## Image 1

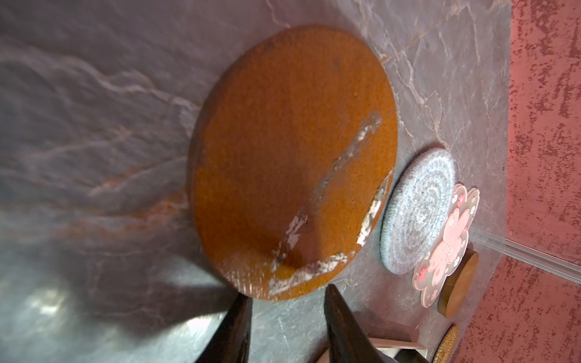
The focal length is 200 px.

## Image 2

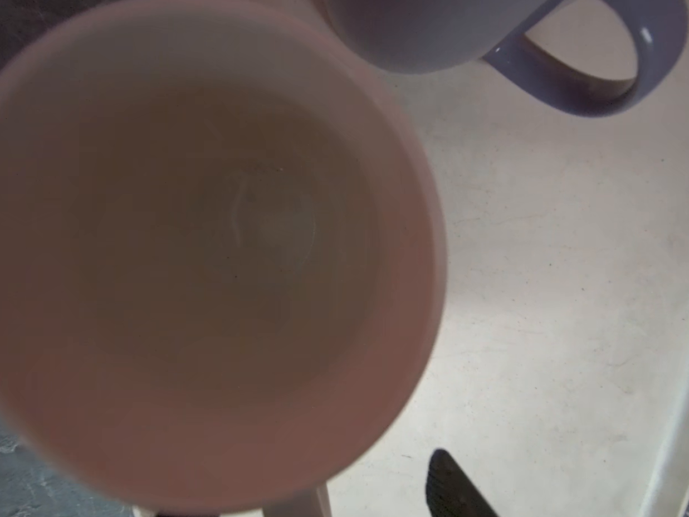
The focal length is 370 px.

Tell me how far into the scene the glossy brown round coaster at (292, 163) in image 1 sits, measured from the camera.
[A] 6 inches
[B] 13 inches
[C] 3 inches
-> [C] 3 inches
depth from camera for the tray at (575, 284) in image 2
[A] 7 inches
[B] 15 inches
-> [A] 7 inches
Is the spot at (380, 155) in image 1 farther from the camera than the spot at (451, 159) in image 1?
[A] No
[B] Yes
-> [A] No
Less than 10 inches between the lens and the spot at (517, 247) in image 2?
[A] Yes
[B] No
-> [A] Yes
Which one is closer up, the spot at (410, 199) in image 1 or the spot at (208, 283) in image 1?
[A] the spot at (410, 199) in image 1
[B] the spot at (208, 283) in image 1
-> [B] the spot at (208, 283) in image 1
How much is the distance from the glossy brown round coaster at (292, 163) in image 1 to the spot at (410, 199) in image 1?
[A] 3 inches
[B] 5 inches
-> [B] 5 inches
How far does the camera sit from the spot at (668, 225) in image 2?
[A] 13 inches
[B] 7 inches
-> [B] 7 inches
